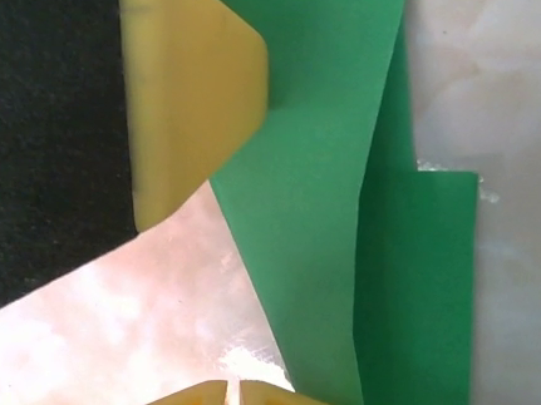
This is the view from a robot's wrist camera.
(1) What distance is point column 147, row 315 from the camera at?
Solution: 12 centimetres.
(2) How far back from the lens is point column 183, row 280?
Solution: 11 centimetres.
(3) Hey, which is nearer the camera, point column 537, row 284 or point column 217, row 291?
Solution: Point column 537, row 284.
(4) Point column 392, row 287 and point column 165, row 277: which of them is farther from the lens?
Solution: Point column 165, row 277.
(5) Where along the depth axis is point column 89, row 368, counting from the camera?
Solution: 13 centimetres.
